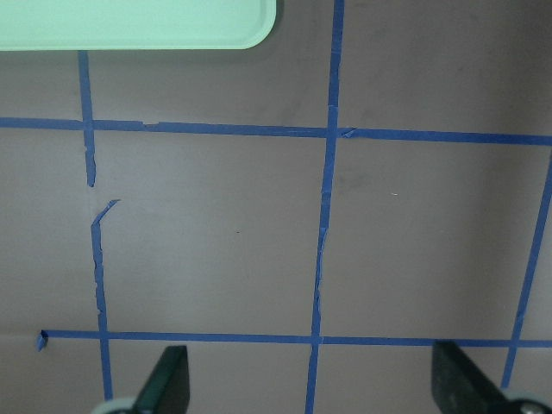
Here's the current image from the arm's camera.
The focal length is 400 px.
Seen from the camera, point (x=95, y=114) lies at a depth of 396 mm.
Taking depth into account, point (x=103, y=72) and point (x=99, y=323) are 275 mm apart.
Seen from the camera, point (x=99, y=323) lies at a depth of 456 mm.
